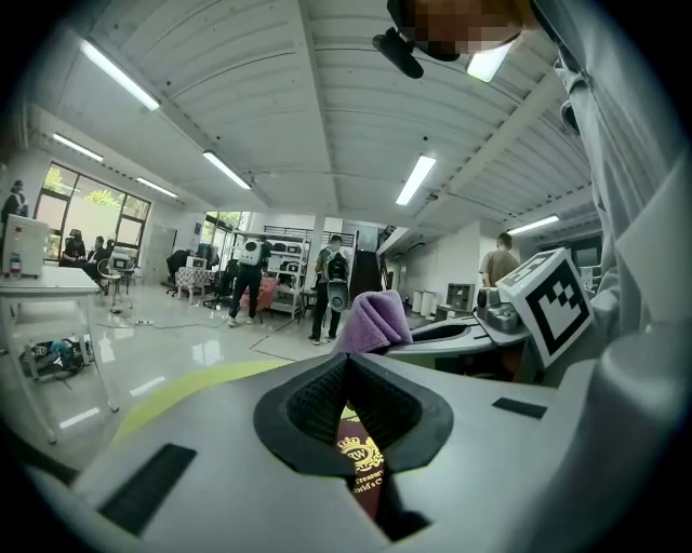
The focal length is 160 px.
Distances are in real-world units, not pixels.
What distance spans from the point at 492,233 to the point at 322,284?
4.182 metres

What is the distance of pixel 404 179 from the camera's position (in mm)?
2728

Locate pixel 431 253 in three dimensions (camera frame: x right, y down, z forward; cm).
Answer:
(296.4, -67.8, 511.4)

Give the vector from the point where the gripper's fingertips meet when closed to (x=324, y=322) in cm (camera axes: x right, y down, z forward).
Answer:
(-41.1, 96.7, 316.3)

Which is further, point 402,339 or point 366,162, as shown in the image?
point 366,162

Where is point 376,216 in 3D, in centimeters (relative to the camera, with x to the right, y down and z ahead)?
(89.1, -156.4, 430.1)

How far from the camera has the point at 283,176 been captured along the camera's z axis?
3.005 meters

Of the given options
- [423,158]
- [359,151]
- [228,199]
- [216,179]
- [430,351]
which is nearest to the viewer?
[430,351]

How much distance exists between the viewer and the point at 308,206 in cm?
432.7

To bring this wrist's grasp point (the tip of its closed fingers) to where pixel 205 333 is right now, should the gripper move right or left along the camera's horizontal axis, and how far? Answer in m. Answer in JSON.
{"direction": "left", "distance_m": 2.090}

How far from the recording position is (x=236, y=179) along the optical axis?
2509 millimetres

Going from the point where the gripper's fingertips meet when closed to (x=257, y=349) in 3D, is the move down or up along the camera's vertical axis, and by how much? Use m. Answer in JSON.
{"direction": "down", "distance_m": 0.980}

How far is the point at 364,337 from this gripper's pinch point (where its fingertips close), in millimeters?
60

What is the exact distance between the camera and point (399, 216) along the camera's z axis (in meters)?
4.234

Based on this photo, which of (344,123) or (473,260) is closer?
(344,123)

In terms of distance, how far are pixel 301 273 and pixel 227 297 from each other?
2.111 metres

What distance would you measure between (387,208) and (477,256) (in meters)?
2.518

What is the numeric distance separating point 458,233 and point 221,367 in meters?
5.185

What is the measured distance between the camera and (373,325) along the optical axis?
0.168 m

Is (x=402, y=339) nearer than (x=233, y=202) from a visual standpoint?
Yes

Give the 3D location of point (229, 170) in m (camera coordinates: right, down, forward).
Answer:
(-1.996, -1.803, 2.212)

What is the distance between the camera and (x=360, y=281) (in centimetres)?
690.7

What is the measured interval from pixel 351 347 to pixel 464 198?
374.0 cm

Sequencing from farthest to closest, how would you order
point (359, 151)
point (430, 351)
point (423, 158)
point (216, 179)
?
point (216, 179) > point (359, 151) > point (423, 158) > point (430, 351)

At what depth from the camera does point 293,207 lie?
4.348m

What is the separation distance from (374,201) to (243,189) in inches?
130.81

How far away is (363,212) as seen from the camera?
4.301m
